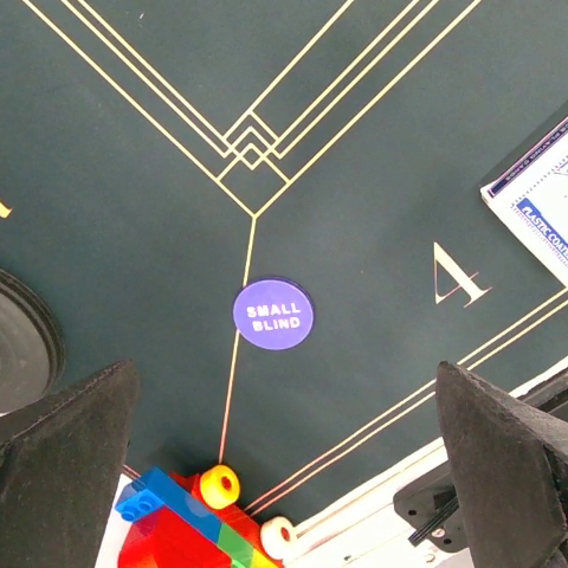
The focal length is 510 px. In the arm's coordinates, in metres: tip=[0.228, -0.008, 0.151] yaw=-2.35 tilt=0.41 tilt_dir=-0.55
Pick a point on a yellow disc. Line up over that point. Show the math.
Yellow disc: pixel (219, 482)
Where the gripper would land: (322, 221)
Error right in the image ≈ -0.065 m
Error up in the image ≈ -0.186 m
Image right, in the arm's axes = (cos(yaw), sin(yaw)) = (cos(-2.35), sin(-2.35)) = (-0.703, -0.711)
Image up, in the arm's axes = (-sin(yaw), cos(yaw)) = (0.711, -0.703)
Move = error right × image right + error up × image up = -0.065 × (-0.703, -0.711) + (-0.186) × (0.711, -0.703) = (-0.087, 0.177) m
Target = tip + move = (0.228, -0.008) + (-0.087, 0.177) = (0.141, 0.169) m
Distance to move = √((-0.087)² + 0.177²) = 0.197 m
Lined up to begin with (within 0.02 m)? 0.197 ≥ 0.02, so no
